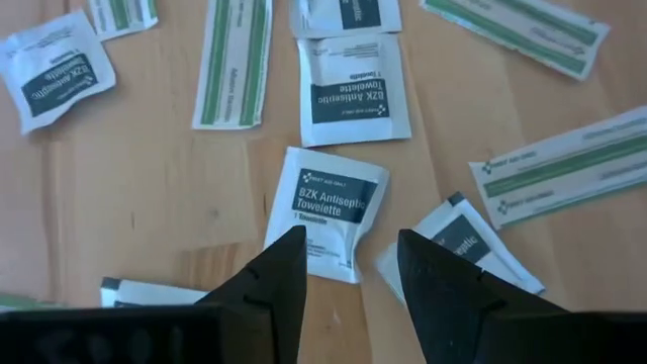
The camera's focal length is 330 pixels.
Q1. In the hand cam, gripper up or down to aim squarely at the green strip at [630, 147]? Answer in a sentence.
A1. To face the green strip at [630, 147] head-on, the arm should shift in its camera frame up.

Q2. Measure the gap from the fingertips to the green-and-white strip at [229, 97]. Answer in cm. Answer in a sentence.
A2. Right now, the green-and-white strip at [229, 97] is 10.1cm from the gripper tips.

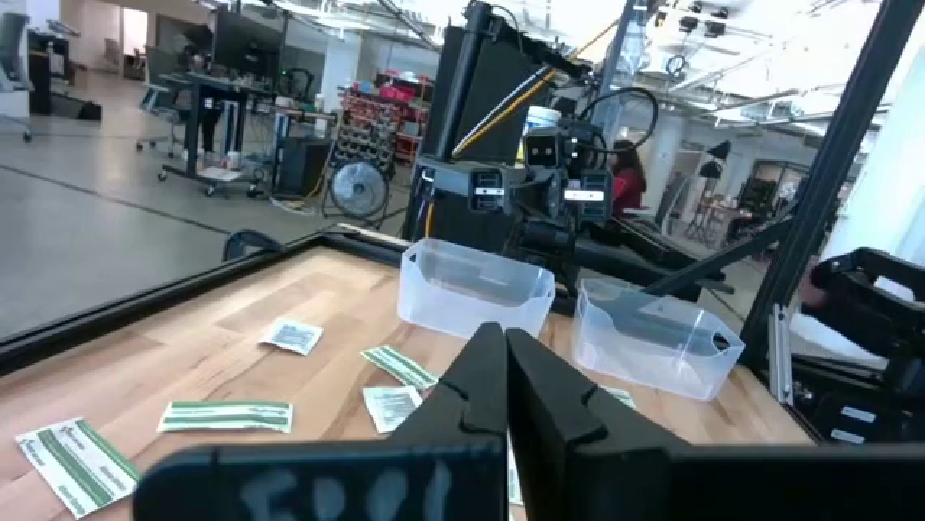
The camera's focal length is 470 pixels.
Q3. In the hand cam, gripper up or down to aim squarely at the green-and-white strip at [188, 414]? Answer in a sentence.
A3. To face the green-and-white strip at [188, 414] head-on, the arm should shift in its camera frame down.

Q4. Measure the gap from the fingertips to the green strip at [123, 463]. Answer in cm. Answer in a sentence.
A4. Right now, the green strip at [123, 463] is 27.2cm from the gripper tips.

